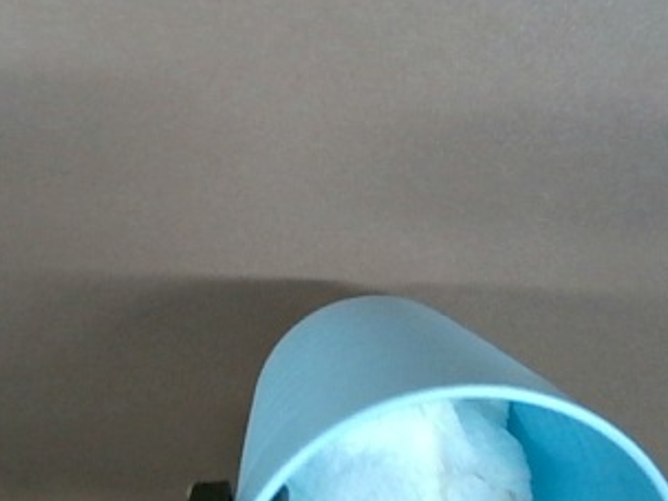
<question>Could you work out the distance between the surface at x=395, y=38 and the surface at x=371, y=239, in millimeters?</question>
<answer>It comes to 51 mm.</answer>
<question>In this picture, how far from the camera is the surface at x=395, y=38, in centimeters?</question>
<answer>It's 21.1 cm away.</answer>
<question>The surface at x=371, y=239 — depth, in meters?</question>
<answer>0.223 m.</answer>
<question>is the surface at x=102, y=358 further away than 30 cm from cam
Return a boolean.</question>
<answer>false</answer>
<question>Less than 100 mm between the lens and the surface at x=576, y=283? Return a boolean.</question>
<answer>false</answer>
